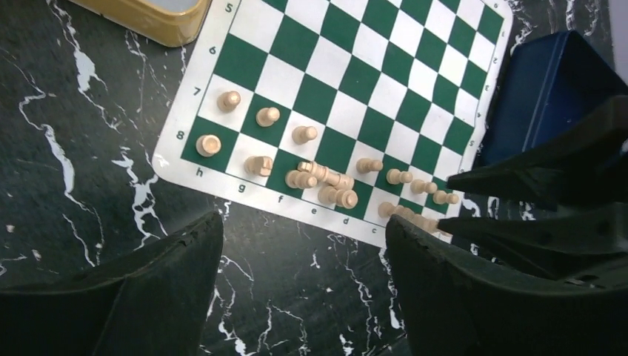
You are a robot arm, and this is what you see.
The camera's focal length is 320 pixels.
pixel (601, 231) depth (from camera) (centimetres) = 14
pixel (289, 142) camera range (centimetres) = 29
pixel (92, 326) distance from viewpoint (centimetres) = 6
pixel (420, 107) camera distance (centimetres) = 35
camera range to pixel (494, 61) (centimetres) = 40
